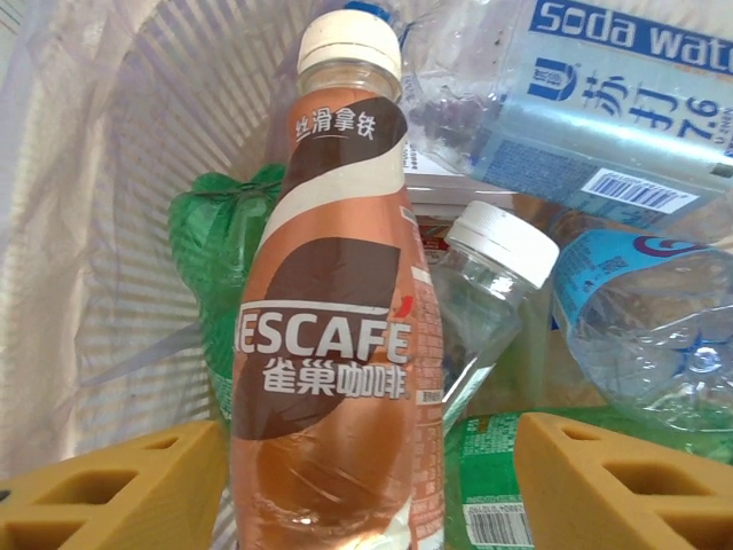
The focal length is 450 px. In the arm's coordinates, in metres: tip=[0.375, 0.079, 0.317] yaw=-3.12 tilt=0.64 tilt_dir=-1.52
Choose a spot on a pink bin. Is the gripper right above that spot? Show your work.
Pink bin: at (104, 229)
Going straight down, the gripper lands at: (365, 435)
Gap right in the image ≈ -0.072 m
Gap up in the image ≈ 0.050 m
Image right, in the arm's axes = (cos(yaw), sin(yaw)) = (cos(-3.12), sin(-3.12)) = (-1.000, -0.022)
Image up, in the arm's axes = (-sin(yaw), cos(yaw)) = (0.022, -1.000)
Move = gap right · image right + gap up · image up = -0.072 · (-1.000, -0.022) + 0.050 · (0.022, -1.000) = (0.073, -0.048) m
New position = tip + move = (0.375, 0.079) + (0.073, -0.048) = (0.448, 0.031) m
Distance to move = √(0.073² + (-0.048)²) = 0.087 m
Lined up (within 0.02 m)? 0.087 ≥ 0.02, so no
